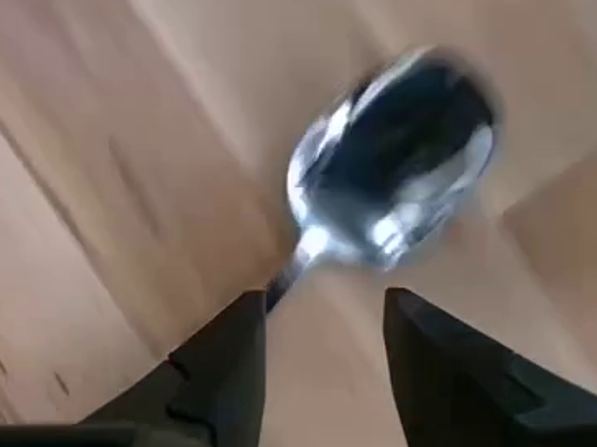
> If I'm looking through this camera, how far away is the point at [209, 133]? Answer in centimeters. Just the number.
12.7
> Checking: how far is the point at [219, 91] from my camera right now? Answer in centimeters. Just the number.
12.7
> Tell me how far it is between the point at [211, 316] and the point at [530, 385]. Answer in centimeters. Just the number.
7.9
> Say the depth of the point at [166, 107]. Answer in centimeters. Just the number.
12.7
> I want to know how far the point at [161, 9] is from the camera. Answer in centimeters. Just the number.
12.6
